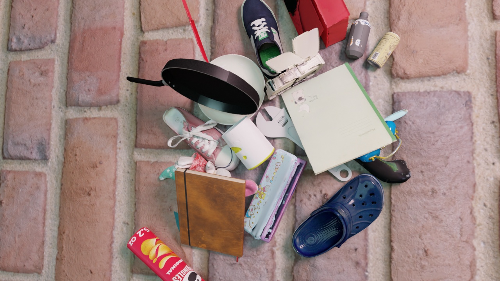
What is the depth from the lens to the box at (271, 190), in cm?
84.5
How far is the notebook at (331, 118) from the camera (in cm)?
81.9
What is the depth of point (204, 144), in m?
0.86
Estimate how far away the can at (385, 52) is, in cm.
84.7
